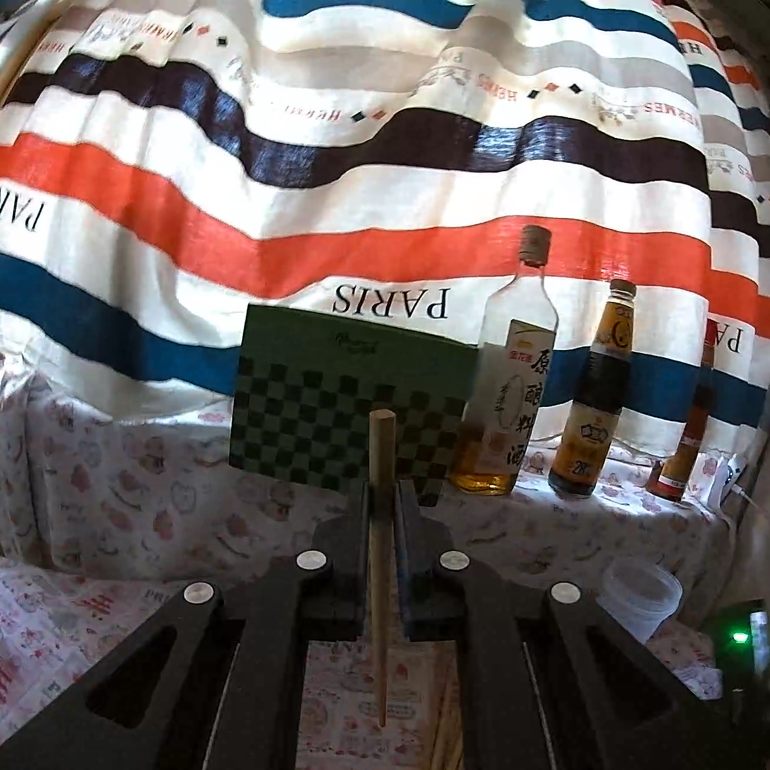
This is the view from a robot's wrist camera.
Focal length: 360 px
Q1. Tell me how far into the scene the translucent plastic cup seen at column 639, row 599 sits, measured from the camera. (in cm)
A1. 23.2

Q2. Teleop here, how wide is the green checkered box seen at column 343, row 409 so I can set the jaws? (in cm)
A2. 17.4

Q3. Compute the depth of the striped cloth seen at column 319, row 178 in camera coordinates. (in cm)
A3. 32.7

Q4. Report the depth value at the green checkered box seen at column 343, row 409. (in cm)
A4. 26.9

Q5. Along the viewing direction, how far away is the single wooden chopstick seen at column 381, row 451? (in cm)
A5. 11.3

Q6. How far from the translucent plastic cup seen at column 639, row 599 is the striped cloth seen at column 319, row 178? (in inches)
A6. 20.6

